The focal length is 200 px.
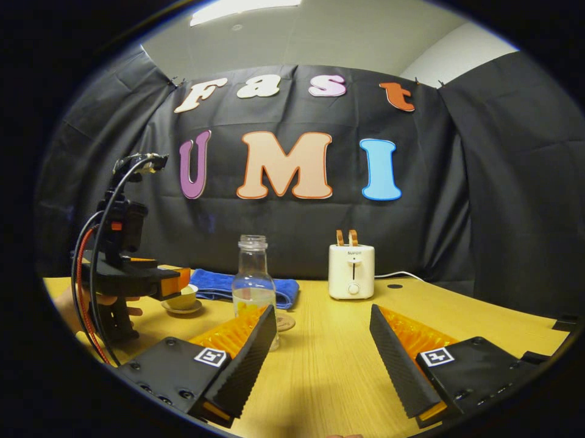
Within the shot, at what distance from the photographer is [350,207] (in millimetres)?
731

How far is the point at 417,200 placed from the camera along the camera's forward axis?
0.68 meters

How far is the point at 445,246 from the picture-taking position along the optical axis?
2.053 ft

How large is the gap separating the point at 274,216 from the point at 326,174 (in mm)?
277

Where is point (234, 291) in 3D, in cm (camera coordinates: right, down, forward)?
(-8.2, 10.9, 23.8)

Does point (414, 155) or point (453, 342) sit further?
point (414, 155)

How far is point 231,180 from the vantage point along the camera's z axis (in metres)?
0.78

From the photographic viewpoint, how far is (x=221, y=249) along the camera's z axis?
30.98 inches

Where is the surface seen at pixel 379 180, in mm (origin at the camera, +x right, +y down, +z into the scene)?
(348, -183, 716)

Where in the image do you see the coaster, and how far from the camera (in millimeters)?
(284, 321), 348 millimeters

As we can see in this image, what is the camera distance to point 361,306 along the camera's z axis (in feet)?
1.39

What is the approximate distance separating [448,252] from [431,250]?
0.10 metres

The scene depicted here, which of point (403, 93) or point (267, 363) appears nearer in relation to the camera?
point (267, 363)

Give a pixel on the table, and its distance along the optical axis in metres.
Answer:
(415,304), 0.381 metres

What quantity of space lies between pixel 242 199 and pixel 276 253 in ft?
0.93

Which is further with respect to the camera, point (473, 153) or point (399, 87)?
point (399, 87)

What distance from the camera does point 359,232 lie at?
0.72 meters

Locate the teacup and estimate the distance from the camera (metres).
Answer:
(182, 301), 0.307 metres

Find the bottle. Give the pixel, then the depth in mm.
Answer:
[253, 277], 247 mm

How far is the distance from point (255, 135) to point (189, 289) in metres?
0.73

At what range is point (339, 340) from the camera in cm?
26.2
